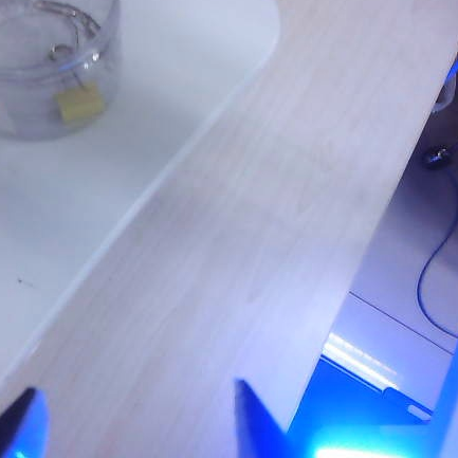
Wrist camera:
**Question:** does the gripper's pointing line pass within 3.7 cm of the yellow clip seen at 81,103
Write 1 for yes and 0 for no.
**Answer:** 0

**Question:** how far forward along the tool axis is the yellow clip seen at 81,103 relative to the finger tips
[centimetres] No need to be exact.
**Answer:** approximately 19 cm

